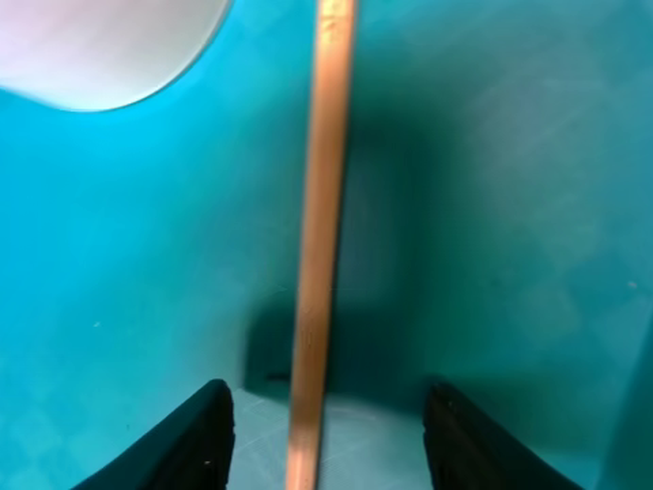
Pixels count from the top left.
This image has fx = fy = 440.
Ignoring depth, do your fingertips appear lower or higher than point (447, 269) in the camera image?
lower
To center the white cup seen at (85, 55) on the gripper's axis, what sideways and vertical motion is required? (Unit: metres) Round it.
0.04 metres left / 0.07 metres up
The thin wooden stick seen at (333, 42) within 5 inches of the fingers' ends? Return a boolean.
true
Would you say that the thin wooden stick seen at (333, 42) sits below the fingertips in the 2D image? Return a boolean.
false
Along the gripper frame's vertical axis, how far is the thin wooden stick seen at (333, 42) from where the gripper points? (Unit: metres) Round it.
0.07 metres up
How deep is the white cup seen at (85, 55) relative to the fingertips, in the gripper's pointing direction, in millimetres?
approx. 12 millimetres
